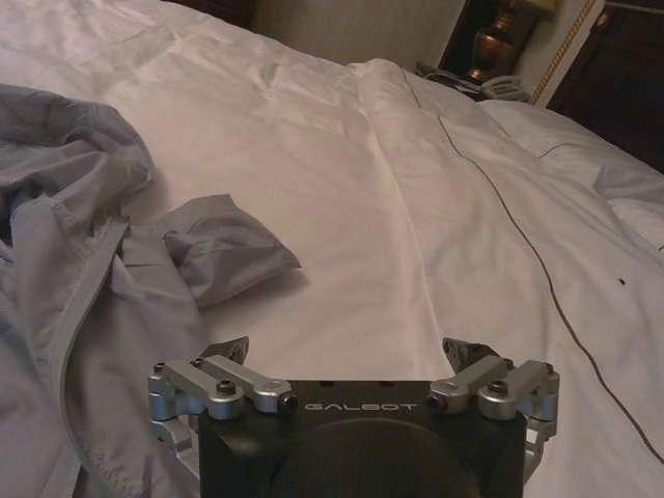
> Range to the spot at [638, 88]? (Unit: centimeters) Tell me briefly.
The camera is separated from the spot at [638, 88] by 151.9 centimeters.
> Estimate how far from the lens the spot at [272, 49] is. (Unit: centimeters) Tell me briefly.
In camera coordinates, the spot at [272, 49] has a depth of 146.2 centimeters.
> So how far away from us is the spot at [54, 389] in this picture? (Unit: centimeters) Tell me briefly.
The spot at [54, 389] lies at roughly 26.3 centimeters from the camera.
